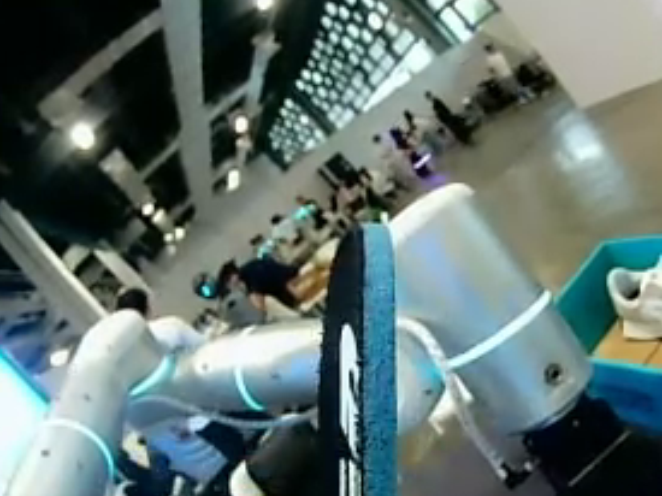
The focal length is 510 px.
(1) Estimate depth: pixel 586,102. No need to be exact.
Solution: 5.7 meters
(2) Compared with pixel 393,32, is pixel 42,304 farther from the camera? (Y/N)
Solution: N
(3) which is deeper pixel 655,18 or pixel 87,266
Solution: Pixel 87,266
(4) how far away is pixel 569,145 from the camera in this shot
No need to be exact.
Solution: 5.0 meters
